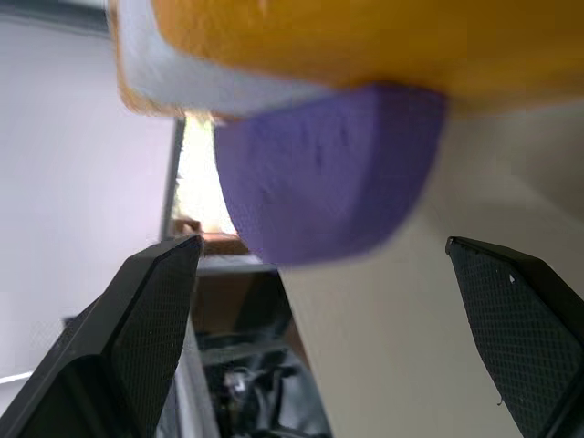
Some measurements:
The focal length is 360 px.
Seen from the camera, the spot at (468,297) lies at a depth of 0.093 m.
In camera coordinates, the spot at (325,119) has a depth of 0.095 m.
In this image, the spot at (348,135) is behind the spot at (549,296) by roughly 0.022 m.
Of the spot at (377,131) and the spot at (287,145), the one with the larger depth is the spot at (287,145).
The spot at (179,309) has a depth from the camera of 0.086 m.
